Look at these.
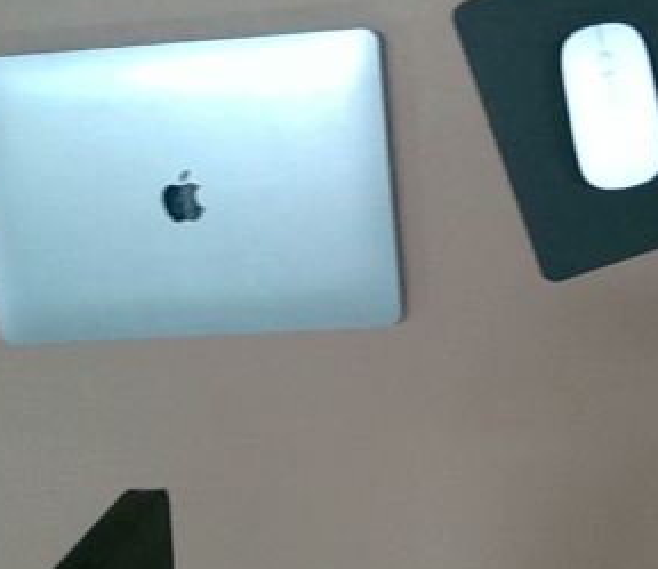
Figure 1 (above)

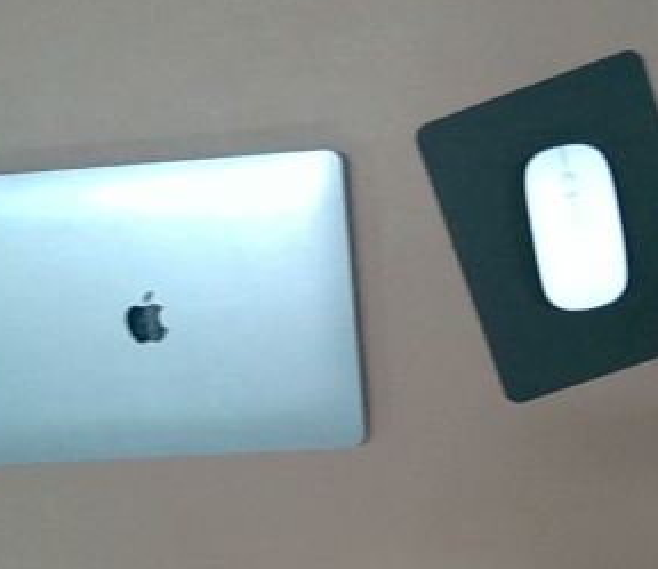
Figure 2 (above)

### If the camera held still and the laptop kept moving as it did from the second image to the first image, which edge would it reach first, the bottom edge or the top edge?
the top edge

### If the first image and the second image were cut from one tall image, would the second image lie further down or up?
up

